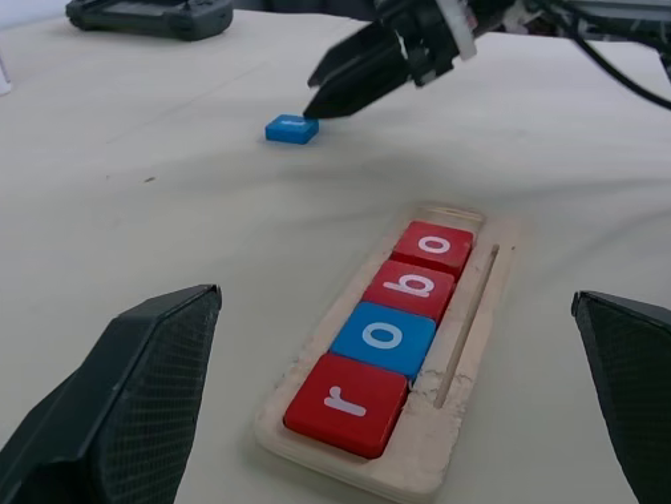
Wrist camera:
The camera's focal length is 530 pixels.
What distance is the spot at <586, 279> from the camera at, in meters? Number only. 0.253
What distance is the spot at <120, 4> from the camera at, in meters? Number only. 0.691
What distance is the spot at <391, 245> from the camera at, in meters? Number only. 0.263
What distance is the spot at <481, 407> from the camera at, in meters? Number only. 0.188
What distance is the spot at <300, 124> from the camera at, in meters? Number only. 0.384
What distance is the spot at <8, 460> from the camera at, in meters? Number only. 0.057
